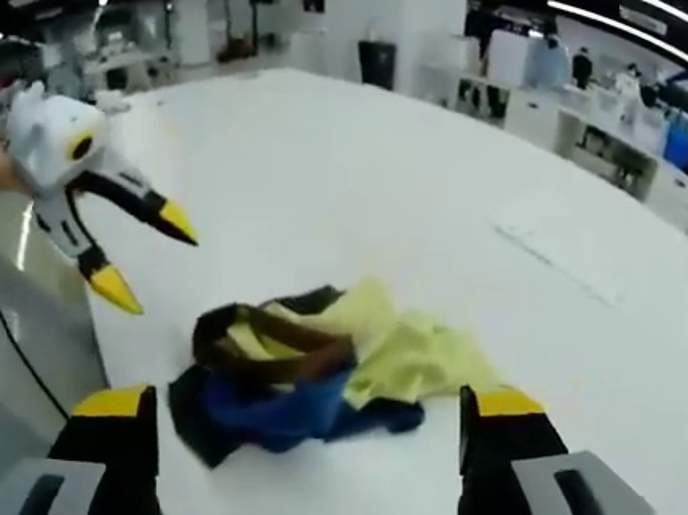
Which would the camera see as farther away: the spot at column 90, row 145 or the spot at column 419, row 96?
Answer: The spot at column 419, row 96.
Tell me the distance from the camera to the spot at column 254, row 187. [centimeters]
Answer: 58.1 centimetres.
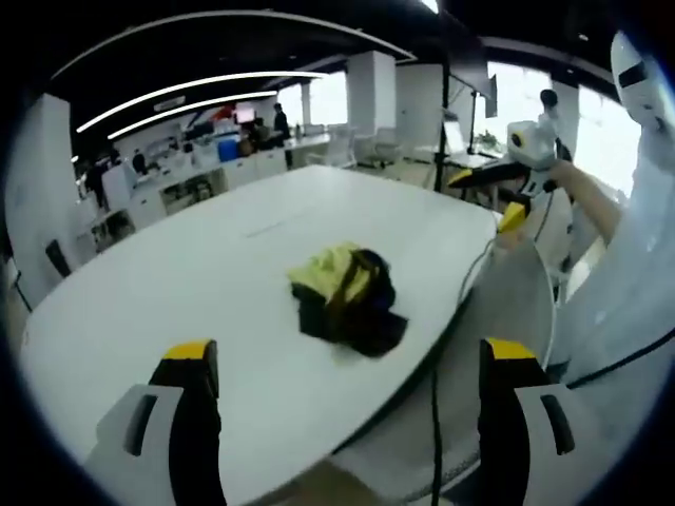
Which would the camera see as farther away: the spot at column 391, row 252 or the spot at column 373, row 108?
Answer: The spot at column 373, row 108.
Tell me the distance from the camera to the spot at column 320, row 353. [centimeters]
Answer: 32.1 centimetres.
